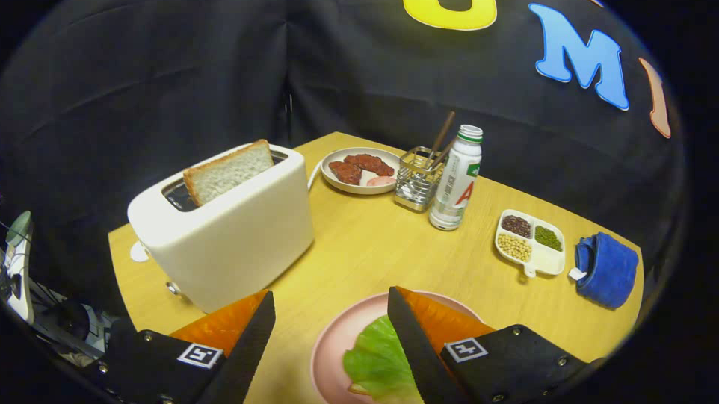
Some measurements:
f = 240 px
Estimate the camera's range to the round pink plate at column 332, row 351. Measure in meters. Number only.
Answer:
0.226
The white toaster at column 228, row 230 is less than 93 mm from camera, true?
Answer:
no
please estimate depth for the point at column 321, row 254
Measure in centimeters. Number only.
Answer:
37.6
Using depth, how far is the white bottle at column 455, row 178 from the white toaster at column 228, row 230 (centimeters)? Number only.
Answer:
32.8
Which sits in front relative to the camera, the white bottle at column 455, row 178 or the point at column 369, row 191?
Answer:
white bottle at column 455, row 178
